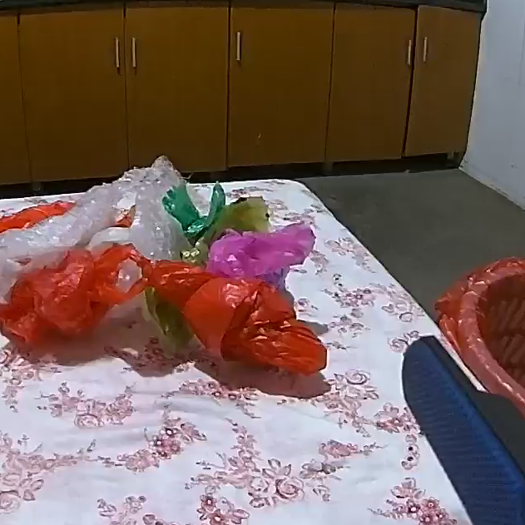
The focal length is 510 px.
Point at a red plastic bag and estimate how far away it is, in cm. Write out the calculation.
Position in the image: (61, 300)
Opposite edges: (52, 266), (84, 333)
Span in the image = sqrt((84 - 52)**2 + (333 - 266)**2) = 74 px
Real span ~ 5.6 cm
Distance from the camera = focal length * real span / span in the image = 510 * 5.6 / 74 = 38.6 cm
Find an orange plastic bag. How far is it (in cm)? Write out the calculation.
Position in the image: (240, 319)
Opposite edges: (225, 358), (243, 279)
Span in the image = sqrt((243 - 225)**2 + (358 - 279)**2) = 81 px
Real span ~ 5.7 cm
Distance from the camera = focal length * real span / span in the image = 510 * 5.7 / 81 = 35.9 cm
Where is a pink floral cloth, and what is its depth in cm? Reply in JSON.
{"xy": [125, 514], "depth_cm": 25.0}
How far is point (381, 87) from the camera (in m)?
1.96
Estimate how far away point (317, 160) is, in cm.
204.4
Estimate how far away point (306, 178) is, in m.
2.07
